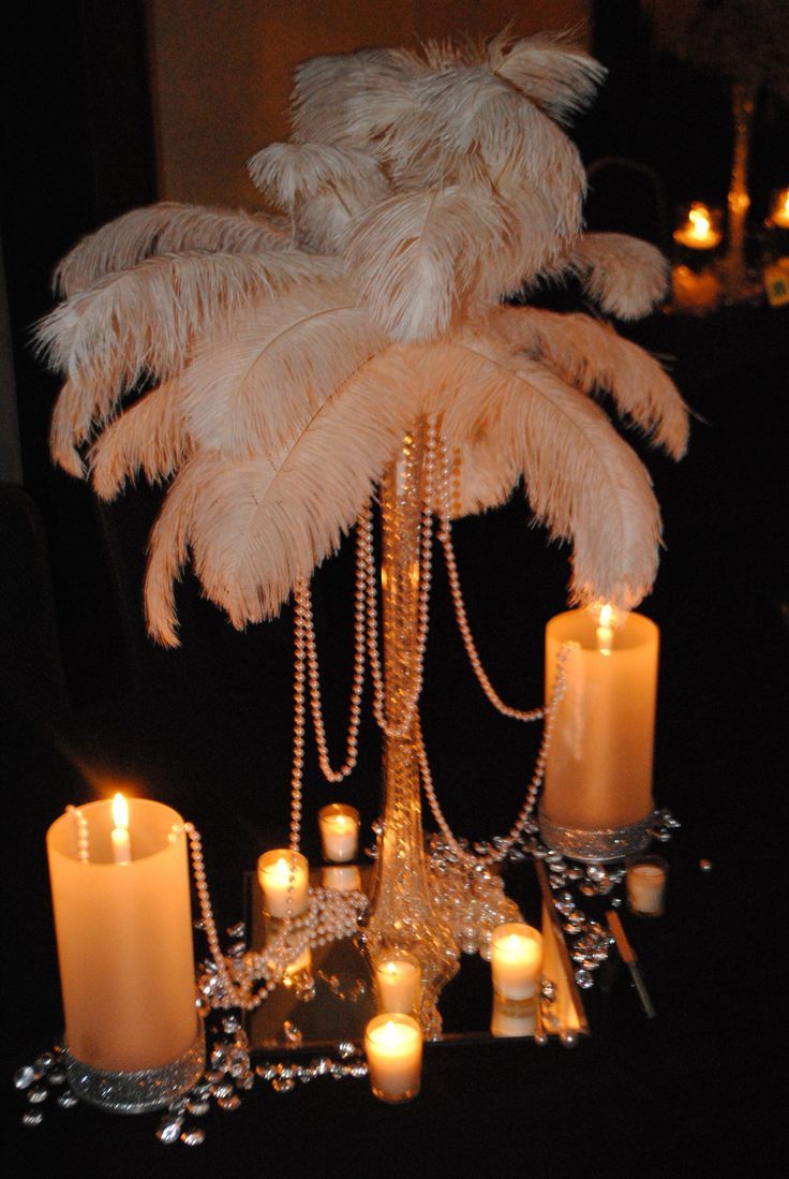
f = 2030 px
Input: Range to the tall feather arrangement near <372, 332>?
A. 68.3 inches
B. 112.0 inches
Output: A
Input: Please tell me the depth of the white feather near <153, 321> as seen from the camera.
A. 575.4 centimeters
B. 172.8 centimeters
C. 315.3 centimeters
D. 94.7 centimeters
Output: B
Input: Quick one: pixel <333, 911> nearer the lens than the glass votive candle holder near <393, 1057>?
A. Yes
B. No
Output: B
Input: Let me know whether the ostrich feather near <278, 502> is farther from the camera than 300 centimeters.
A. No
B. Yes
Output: A
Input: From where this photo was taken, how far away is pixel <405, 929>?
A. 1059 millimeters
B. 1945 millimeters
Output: B
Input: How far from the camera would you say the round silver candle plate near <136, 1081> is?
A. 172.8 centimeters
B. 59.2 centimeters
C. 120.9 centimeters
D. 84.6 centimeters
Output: A
